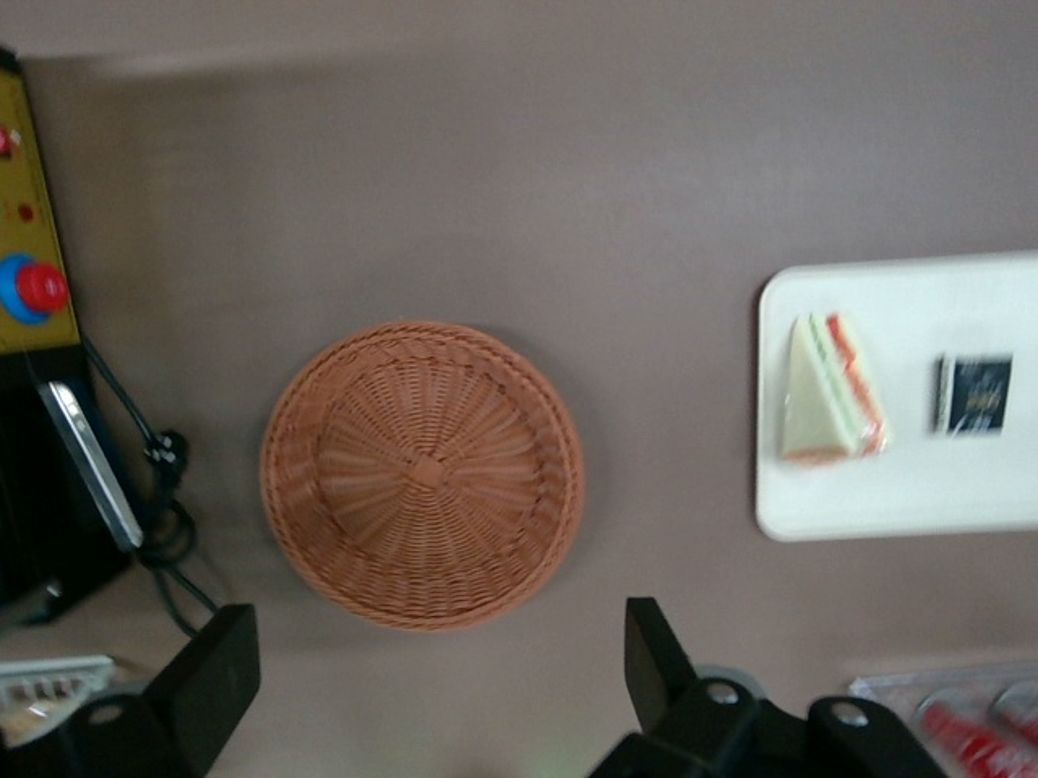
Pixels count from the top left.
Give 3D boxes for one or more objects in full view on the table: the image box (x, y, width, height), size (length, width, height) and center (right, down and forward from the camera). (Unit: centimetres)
round wicker basket: [261, 323, 323, 308], [28.5, 28.4, 5.9], [-8.7, 8.2, 59.7] cm

